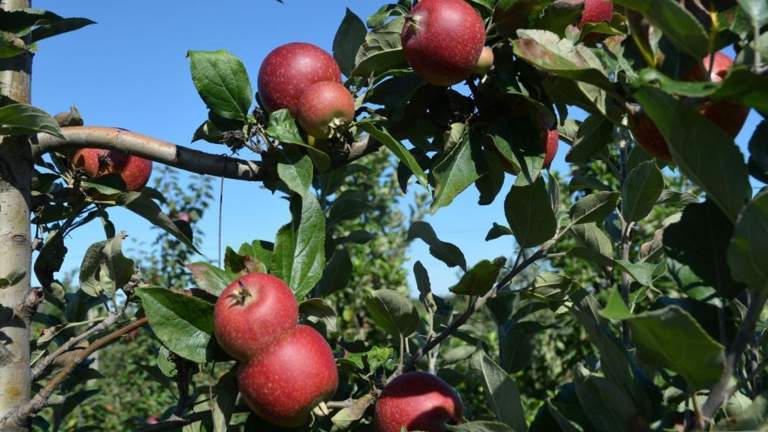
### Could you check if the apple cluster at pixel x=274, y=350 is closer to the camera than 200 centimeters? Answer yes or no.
Yes

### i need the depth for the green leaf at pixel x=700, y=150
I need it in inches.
24 inches

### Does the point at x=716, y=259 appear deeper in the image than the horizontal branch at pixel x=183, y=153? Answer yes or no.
No

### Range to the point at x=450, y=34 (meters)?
0.77 meters

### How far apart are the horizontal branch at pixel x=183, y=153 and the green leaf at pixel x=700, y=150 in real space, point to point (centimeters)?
45 centimeters

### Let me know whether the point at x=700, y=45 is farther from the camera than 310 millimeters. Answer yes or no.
Yes

